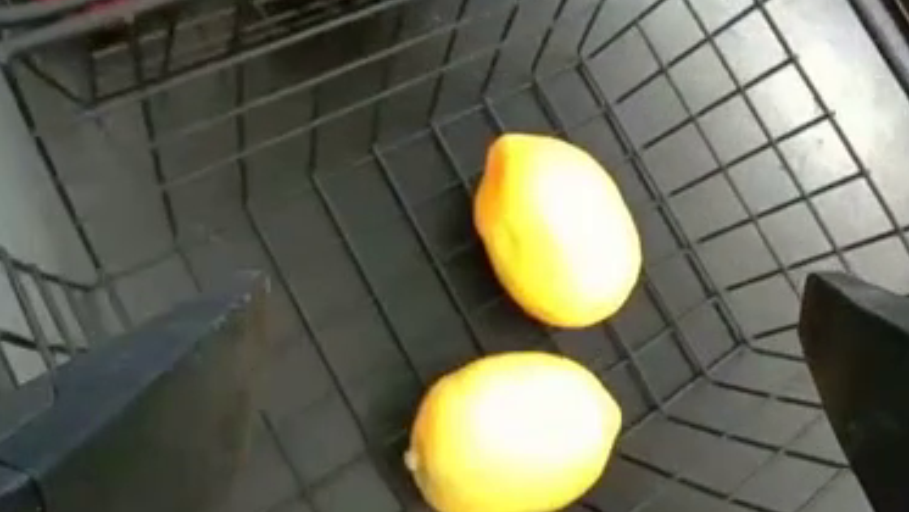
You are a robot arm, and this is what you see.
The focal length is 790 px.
how wide would u say the yellow lemon located at [551, 218] is
I need it in centimeters. Just the number.
6
The yellow lemon located at [551, 218] — depth, in centimeters? Just the number.
30
